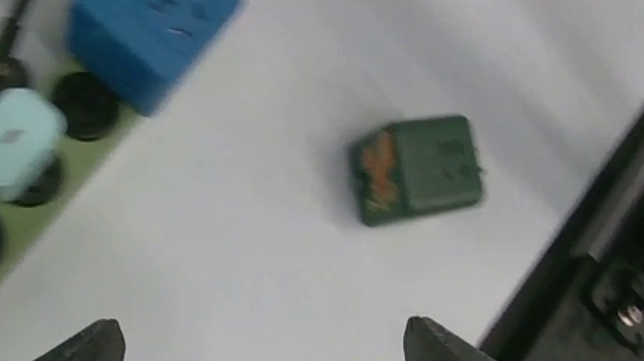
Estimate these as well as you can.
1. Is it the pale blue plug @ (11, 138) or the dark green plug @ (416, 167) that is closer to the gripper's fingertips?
the pale blue plug
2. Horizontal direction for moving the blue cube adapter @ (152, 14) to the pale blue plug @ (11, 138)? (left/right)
left
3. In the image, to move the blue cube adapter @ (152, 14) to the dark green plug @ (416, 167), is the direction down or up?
down
